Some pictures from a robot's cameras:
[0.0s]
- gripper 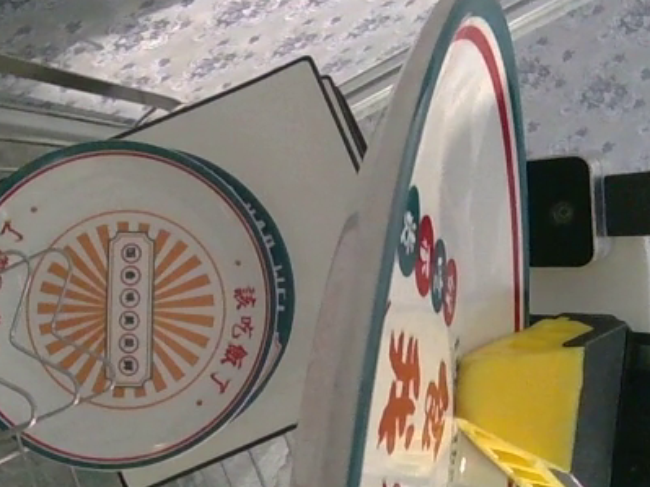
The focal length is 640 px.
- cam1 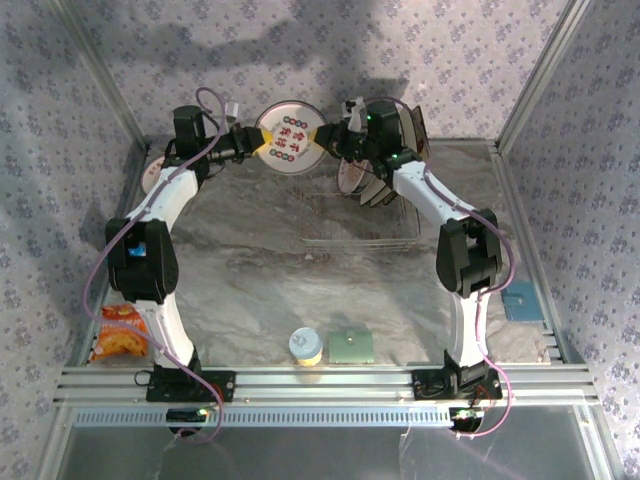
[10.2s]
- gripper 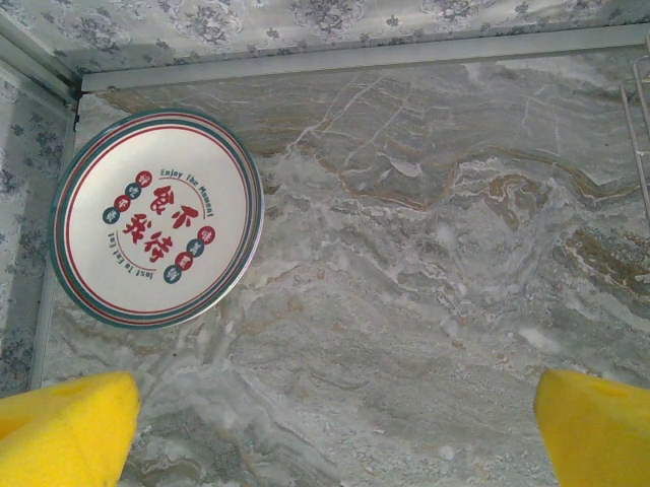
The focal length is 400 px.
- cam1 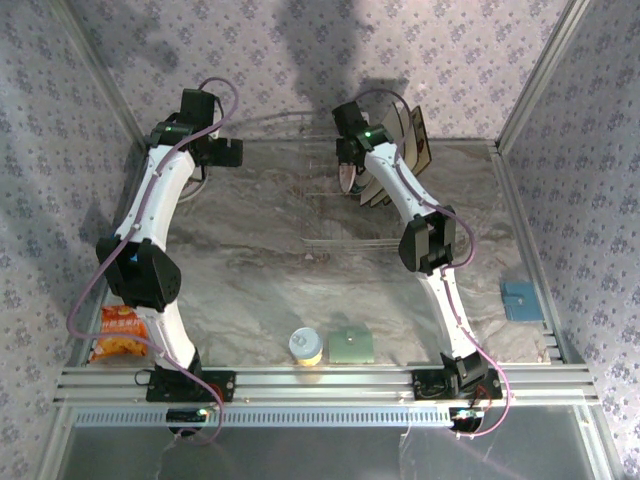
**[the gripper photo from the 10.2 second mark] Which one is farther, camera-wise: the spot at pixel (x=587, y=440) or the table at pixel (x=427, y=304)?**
the table at pixel (x=427, y=304)

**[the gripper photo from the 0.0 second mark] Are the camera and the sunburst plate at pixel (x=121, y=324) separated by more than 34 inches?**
nope

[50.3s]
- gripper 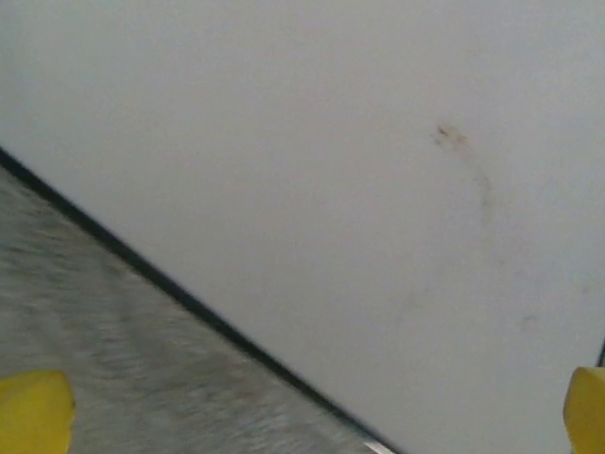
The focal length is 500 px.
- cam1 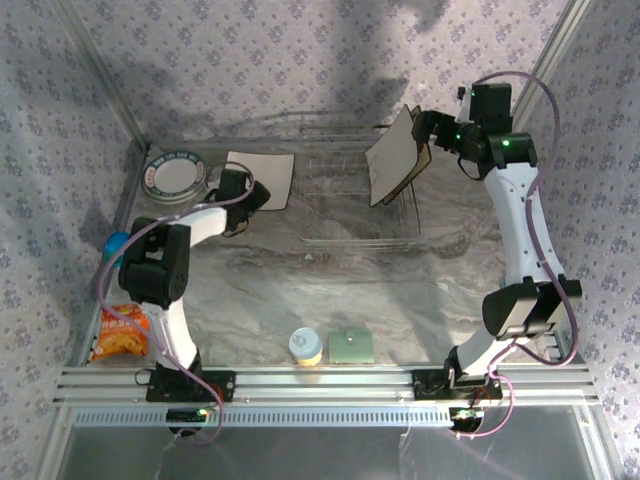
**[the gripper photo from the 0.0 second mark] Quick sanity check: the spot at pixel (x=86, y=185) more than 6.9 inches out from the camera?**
yep

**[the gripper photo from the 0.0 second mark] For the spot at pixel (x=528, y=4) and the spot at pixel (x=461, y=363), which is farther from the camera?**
the spot at pixel (x=528, y=4)

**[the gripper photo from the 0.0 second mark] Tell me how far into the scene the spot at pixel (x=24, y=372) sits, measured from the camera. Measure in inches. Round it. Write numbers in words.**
thirteen inches

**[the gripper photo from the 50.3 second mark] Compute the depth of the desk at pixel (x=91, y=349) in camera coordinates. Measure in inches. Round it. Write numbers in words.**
four inches

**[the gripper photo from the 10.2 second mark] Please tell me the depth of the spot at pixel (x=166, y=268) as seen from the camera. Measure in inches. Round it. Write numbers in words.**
fourteen inches

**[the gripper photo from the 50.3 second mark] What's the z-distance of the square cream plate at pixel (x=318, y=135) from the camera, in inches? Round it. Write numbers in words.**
six inches

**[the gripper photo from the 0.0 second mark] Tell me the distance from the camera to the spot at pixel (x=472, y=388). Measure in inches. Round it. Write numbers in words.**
seven inches

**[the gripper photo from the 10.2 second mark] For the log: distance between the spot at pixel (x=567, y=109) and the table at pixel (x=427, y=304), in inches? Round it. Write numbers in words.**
eight inches

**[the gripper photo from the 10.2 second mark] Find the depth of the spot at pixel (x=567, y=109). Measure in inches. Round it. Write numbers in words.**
fourteen inches

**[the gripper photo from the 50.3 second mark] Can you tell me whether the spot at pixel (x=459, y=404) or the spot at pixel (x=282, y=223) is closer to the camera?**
the spot at pixel (x=282, y=223)

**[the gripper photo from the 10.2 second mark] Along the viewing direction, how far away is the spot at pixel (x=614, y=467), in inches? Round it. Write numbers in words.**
three inches

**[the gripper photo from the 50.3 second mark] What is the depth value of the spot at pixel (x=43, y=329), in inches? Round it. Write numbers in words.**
four inches

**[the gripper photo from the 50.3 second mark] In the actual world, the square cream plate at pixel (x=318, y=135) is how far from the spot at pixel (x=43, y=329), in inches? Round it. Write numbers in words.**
three inches

